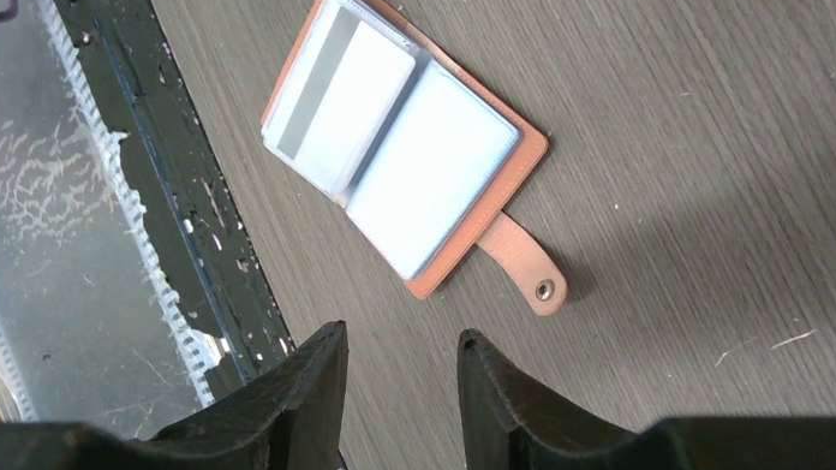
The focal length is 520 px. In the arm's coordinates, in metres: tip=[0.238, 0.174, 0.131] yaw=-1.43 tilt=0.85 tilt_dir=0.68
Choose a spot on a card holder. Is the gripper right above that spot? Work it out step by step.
Card holder: pixel (471, 224)
Spot straight below the gripper: (525, 277)
Gap right in the image ≈ -0.028 m
Gap up in the image ≈ 0.024 m
Image right, in the arm's axes = (cos(yaw), sin(yaw)) = (cos(-1.43), sin(-1.43)) = (0.140, -0.990)
Image up, in the arm's axes = (-sin(yaw), cos(yaw)) = (0.990, 0.140)
Move = gap right × image right + gap up × image up = -0.028 × (0.140, -0.990) + 0.024 × (0.990, 0.140) = (0.020, 0.031) m
Goal = tip + move = (0.238, 0.174) + (0.020, 0.031) = (0.258, 0.205) m
Distance to move = √(0.020² + 0.031²) = 0.037 m
Lined up (within 0.02 m)? 0.037 ≥ 0.02, so no
